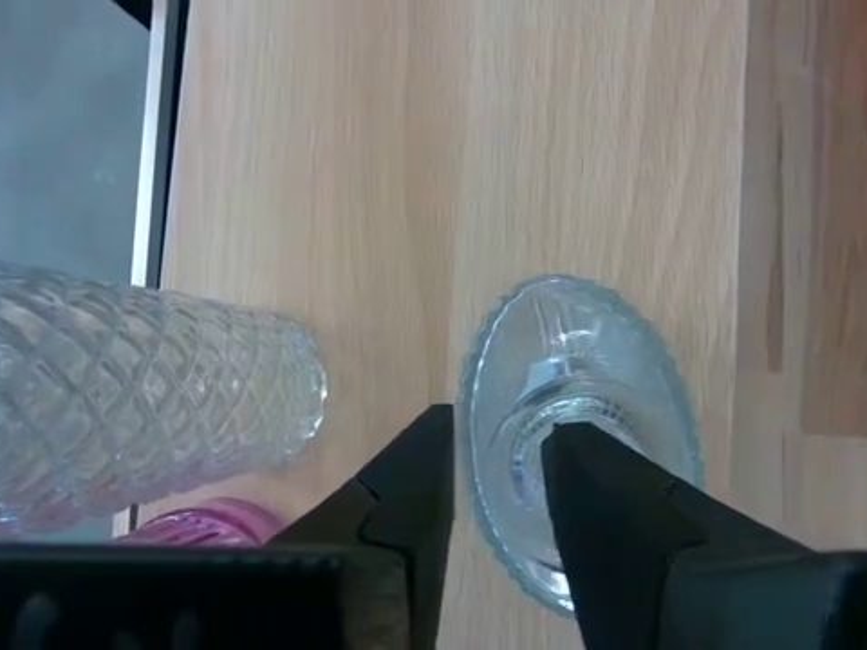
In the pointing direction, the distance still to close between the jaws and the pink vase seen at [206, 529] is 4.8 centimeters.
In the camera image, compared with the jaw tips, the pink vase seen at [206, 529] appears lower.
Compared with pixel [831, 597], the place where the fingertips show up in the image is higher.
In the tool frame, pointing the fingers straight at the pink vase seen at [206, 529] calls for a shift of 8.5 centimeters to the left and 6.2 centimeters down.
